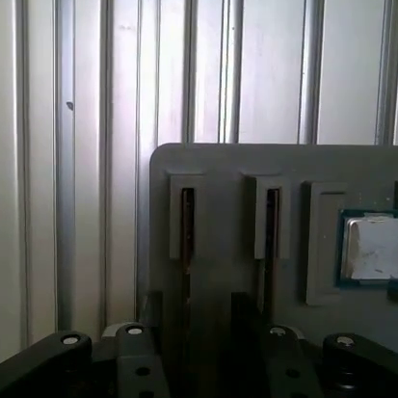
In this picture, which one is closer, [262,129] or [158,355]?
[158,355]

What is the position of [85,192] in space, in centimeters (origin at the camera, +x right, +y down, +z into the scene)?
(-5.6, -0.3, 18.5)

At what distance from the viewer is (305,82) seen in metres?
0.190

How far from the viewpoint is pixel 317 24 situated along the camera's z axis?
18.9 cm

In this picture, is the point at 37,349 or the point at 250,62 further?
the point at 250,62

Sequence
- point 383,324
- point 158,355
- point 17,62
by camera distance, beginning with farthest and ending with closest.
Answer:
point 383,324
point 17,62
point 158,355

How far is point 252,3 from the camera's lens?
18.4cm

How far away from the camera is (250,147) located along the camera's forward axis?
182 millimetres

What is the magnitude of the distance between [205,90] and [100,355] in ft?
0.427

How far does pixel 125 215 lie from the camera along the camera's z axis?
188 mm

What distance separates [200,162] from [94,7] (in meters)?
0.089

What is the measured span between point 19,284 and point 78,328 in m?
0.037

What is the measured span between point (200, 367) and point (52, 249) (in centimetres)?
9.5

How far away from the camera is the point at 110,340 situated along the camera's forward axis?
0.114m

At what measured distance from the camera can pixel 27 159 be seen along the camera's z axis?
181mm

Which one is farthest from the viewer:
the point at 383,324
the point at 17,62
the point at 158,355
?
the point at 383,324

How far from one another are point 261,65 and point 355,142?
0.060 metres

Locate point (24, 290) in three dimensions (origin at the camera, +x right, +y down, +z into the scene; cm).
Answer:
(-8.9, 4.6, 18.6)

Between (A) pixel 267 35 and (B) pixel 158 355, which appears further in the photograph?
(A) pixel 267 35

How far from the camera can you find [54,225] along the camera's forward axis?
0.606 feet

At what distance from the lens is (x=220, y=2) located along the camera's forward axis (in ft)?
0.600

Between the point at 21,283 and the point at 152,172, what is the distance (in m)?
0.088

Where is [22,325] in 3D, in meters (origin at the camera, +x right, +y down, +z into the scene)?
(-0.091, 0.065, 0.188)
